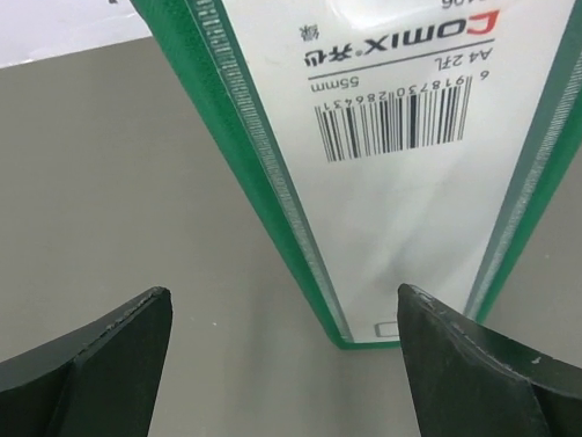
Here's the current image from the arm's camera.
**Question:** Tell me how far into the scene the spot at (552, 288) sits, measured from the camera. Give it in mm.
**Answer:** Roughly 225 mm

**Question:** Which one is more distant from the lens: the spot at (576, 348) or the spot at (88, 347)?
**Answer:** The spot at (576, 348)

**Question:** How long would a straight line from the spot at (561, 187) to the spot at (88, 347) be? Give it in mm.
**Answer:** Roughly 251 mm

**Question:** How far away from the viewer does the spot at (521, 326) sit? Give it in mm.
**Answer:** Roughly 219 mm

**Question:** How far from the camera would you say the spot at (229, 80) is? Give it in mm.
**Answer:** Roughly 79 mm

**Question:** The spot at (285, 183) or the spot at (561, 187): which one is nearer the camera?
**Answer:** The spot at (285, 183)

